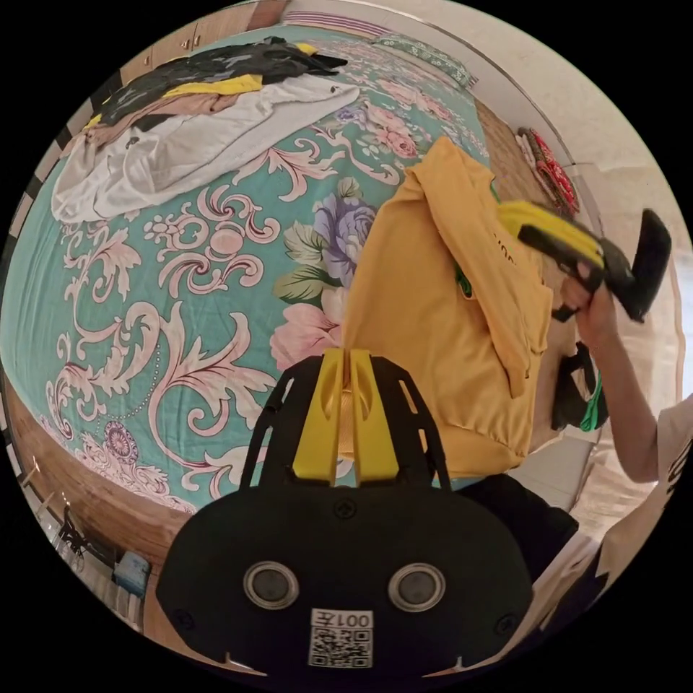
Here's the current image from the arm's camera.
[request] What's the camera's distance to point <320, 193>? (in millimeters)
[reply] That's 161 millimeters.
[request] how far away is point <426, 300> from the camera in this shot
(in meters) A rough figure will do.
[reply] The camera is 0.22 meters from point <426, 300>.
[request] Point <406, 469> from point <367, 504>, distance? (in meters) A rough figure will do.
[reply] 0.02 meters
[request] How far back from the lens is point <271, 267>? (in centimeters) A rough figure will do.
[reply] I'd say 15 centimeters.
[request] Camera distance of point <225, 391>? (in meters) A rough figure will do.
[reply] Looks like 0.14 meters.
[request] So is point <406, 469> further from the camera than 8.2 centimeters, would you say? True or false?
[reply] false
